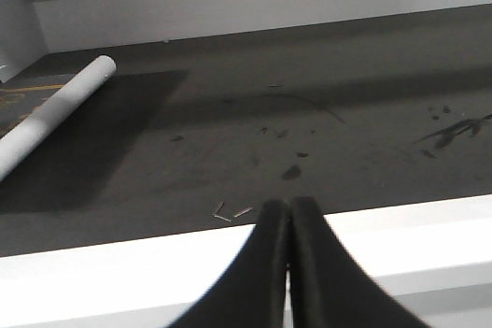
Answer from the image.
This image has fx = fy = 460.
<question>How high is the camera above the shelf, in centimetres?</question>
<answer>around 23.3 centimetres</answer>
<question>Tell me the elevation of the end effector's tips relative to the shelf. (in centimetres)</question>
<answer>around 15.7 centimetres</answer>
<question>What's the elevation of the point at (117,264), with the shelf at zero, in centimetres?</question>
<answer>around 2.1 centimetres</answer>
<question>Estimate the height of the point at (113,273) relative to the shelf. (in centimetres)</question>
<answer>around 1.9 centimetres</answer>
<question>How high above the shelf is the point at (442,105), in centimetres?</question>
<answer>around 0.0 centimetres</answer>
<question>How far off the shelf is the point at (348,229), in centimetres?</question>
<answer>around 2.2 centimetres</answer>
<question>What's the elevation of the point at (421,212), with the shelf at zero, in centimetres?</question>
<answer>around 2.2 centimetres</answer>
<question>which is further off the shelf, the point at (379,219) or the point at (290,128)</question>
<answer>the point at (379,219)</answer>
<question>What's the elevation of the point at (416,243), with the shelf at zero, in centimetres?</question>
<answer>around 1.9 centimetres</answer>
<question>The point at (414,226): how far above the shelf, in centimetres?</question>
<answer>around 2.1 centimetres</answer>
